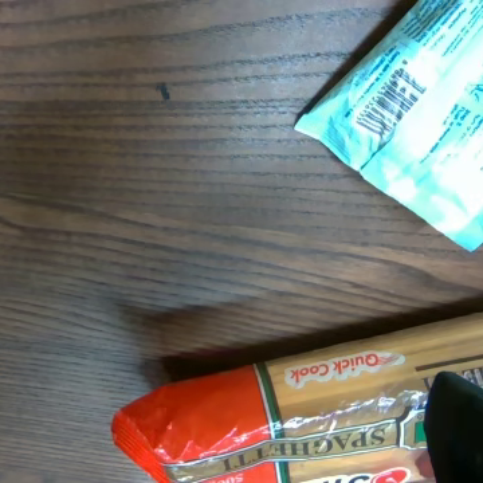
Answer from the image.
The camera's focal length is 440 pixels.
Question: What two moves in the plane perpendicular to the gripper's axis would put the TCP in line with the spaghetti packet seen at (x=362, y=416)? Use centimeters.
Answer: right 7.3 centimeters; down 7.4 centimeters

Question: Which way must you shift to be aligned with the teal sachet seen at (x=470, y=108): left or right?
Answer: right

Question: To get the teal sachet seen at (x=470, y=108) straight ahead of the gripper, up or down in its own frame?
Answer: up

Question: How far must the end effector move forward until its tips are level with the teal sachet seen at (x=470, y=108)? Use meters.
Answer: 0.093 meters

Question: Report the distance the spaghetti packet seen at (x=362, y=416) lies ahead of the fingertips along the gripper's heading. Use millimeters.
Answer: 61 millimeters

